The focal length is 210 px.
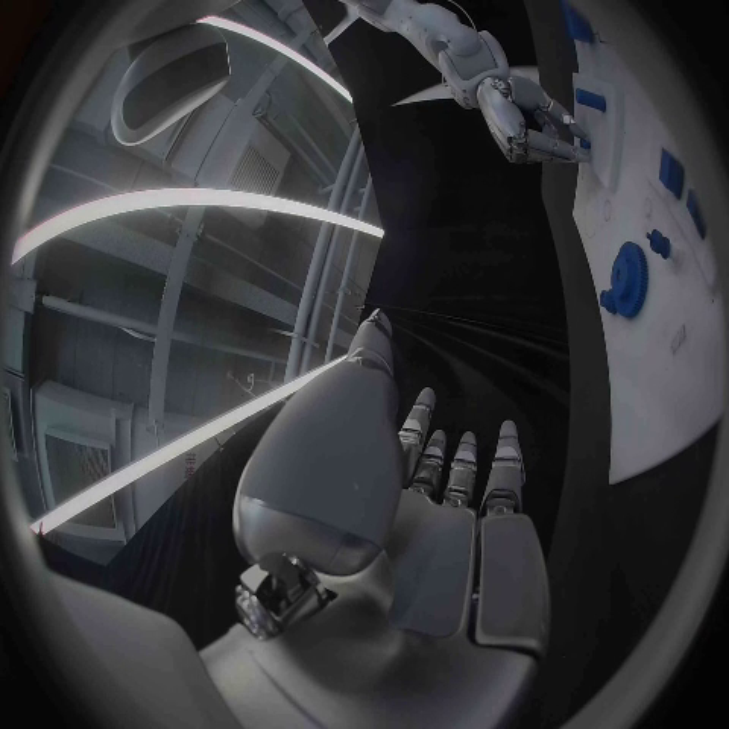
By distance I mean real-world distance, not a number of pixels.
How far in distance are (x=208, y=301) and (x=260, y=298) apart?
0.62 m

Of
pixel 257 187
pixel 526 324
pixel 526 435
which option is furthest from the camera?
pixel 257 187

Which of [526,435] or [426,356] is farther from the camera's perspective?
[426,356]

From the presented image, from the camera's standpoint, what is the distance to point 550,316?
83.5 cm

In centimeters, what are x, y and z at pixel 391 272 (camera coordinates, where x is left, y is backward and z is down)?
(-20.3, -165.0, -61.9)

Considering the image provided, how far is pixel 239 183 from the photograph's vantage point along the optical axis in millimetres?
1641

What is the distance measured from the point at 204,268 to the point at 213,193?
3.148ft

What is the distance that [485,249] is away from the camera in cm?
119.3

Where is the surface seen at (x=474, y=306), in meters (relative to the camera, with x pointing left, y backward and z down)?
(-0.660, -1.139, -0.288)

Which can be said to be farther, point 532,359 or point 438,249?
point 438,249

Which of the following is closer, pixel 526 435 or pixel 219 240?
pixel 526 435

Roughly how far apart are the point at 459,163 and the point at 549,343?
40.06 inches

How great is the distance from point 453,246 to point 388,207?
2.058ft

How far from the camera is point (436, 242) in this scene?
1.47m

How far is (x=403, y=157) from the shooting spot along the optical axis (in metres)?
1.15

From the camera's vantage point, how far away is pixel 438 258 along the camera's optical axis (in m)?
1.42

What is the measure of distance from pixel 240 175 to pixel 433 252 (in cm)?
213.7

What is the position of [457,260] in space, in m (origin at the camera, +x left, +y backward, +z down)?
(-0.648, -1.309, -0.595)

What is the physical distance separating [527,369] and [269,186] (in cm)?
280.2

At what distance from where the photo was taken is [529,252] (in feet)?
3.22

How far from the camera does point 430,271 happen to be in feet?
4.69

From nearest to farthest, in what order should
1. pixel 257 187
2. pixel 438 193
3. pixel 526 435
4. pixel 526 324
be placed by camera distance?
pixel 526 435, pixel 526 324, pixel 438 193, pixel 257 187

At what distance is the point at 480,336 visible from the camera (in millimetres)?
1033
